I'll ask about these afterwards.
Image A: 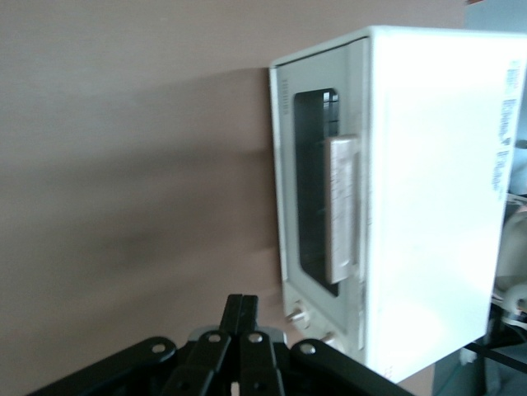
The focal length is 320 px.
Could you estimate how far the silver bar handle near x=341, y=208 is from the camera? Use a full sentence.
From the look of it, the silver bar handle near x=341, y=208 is 27.8cm from the camera.

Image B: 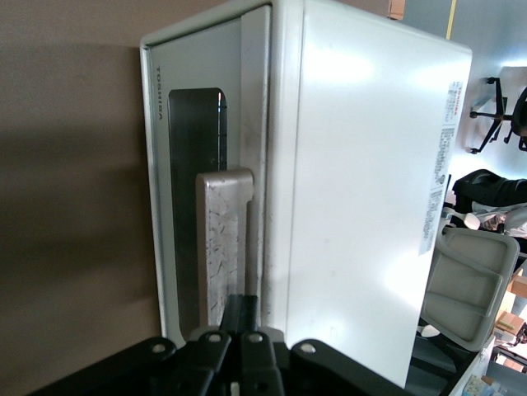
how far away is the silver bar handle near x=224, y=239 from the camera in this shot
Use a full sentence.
From the lens, the silver bar handle near x=224, y=239 is about 16.0cm away.

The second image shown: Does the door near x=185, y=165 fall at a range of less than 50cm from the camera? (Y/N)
Y.

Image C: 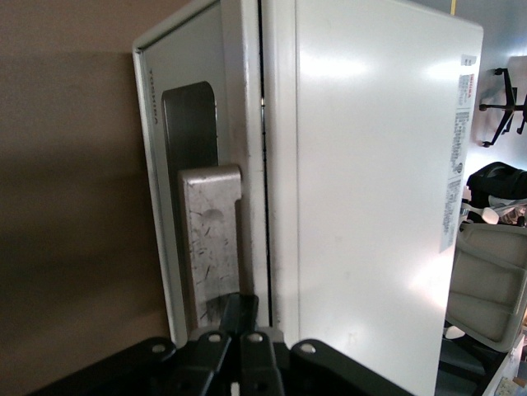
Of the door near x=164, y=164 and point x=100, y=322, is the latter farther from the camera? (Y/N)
Y.

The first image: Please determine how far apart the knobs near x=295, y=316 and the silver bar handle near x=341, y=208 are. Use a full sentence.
Going straight from the knobs near x=295, y=316 to the silver bar handle near x=341, y=208 covers 20.5cm.

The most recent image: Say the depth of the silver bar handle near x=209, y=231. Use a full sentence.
Relative to the camera, the silver bar handle near x=209, y=231 sits at a depth of 13.8cm.

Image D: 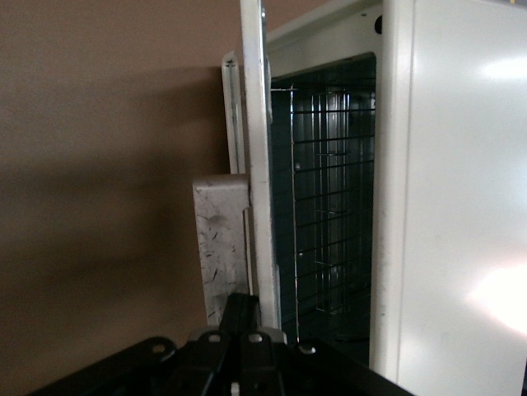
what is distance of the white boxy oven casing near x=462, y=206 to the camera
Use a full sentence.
The camera is separated from the white boxy oven casing near x=462, y=206 by 18.2cm.

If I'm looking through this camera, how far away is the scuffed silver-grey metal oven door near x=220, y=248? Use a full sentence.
Looking through the camera, the scuffed silver-grey metal oven door near x=220, y=248 is about 15.1cm away.

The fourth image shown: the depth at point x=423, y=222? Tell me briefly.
The image puts point x=423, y=222 at a depth of 16.5cm.

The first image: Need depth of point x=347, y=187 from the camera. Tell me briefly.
The camera sees point x=347, y=187 at a depth of 27.4cm.

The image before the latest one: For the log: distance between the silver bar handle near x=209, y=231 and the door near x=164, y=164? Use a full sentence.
From the silver bar handle near x=209, y=231 to the door near x=164, y=164 it is 13.1cm.

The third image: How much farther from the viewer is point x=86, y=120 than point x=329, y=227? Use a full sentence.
Compared with point x=329, y=227, point x=86, y=120 is farther from the lens by 10.1cm.

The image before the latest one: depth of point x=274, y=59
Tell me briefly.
The range from the camera to point x=274, y=59 is 12.6cm.

